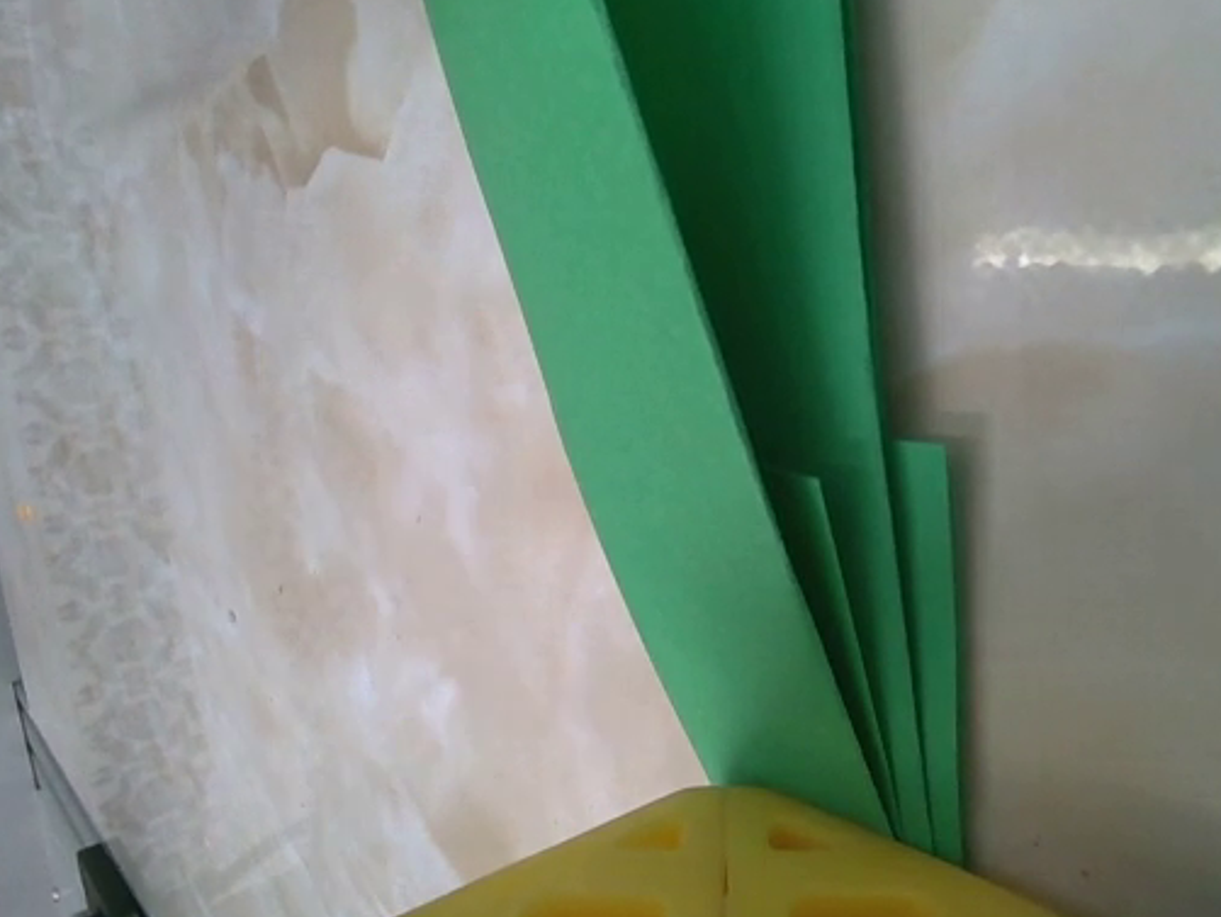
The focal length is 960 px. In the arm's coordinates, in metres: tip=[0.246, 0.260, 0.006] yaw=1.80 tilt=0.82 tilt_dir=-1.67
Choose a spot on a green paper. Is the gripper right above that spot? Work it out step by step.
Green paper: at (925, 504)
Spot straight below the gripper: (754, 827)
Offset right in the picture ~ 0.021 m
Offset up in the picture ~ 0.037 m
Picture right, in the arm's axes = (cos(yaw), sin(yaw)) = (cos(1.80), sin(1.80)) = (-0.227, 0.974)
Picture up, in the arm's axes = (-sin(yaw), cos(yaw)) = (-0.974, -0.227)
Move = offset right * picture right + offset up * picture up = 0.021 * (-0.227, 0.974) + 0.037 * (-0.974, -0.227) = (-0.041, 0.012) m
Target = tip + move = (0.246, 0.260) + (-0.041, 0.012) = (0.205, 0.272) m
Distance to move = sqrt((-0.041)**2 + 0.012**2) = 0.043 m
Lined up (within 0.02 m)? 0.043 >= 0.02, so no
